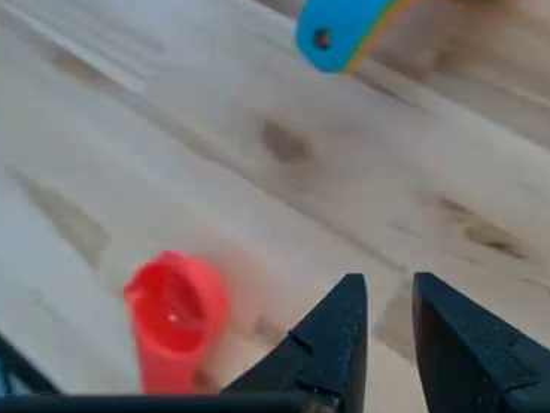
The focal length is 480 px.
Prompt: Find the depth of the spot at (255,379). Give it in cm. Digits only.
Response: 6.2

Prompt: Find the depth of the spot at (444,318). Give it in cm. Digits only.
Response: 7.8

Prompt: Find the depth of the spot at (157,136). Give it in cm. Digits only.
Response: 33.7

Prompt: Find the depth of the spot at (118,120). Give it in cm. Digits only.
Response: 35.2

